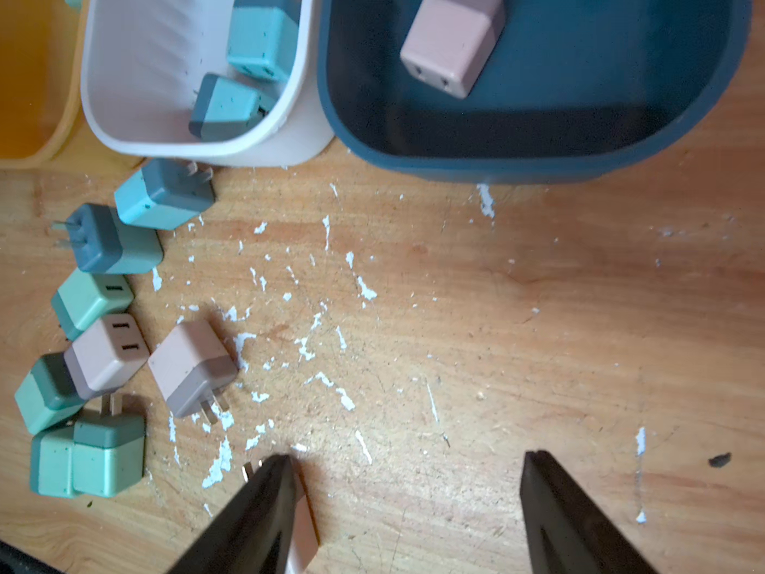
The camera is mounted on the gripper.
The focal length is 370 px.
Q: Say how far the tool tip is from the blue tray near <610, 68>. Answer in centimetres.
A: Around 20.3 cm, I'd say.
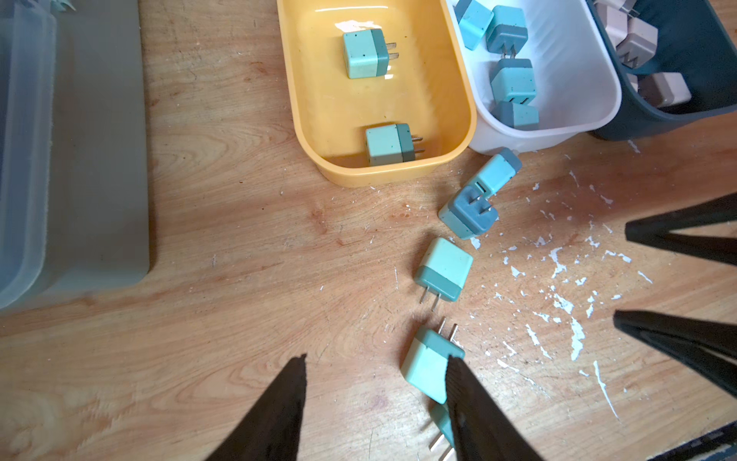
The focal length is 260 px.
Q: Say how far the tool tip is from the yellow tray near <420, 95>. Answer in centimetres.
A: Around 29.3 cm, I'd say.
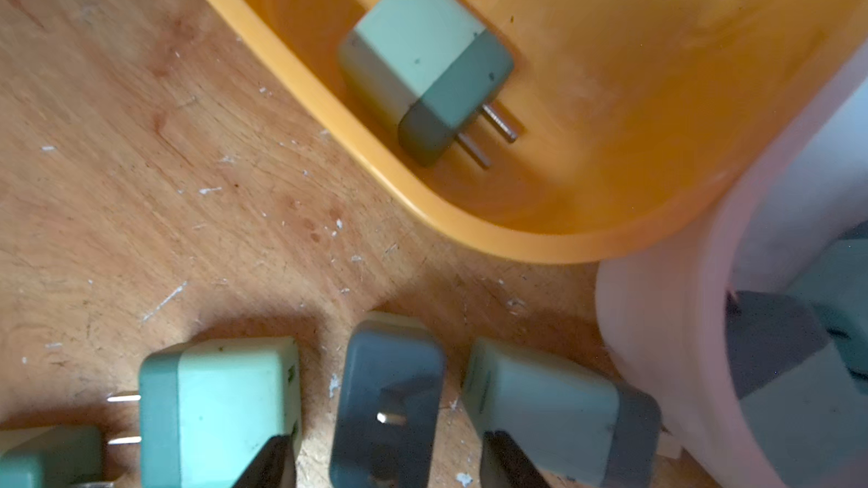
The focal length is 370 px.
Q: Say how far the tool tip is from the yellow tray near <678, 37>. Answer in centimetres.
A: Around 17.6 cm, I'd say.
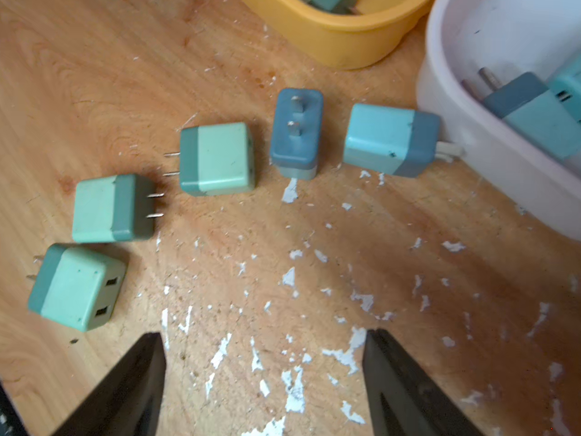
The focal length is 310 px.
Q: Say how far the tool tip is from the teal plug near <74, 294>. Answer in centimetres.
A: Around 15.2 cm, I'd say.
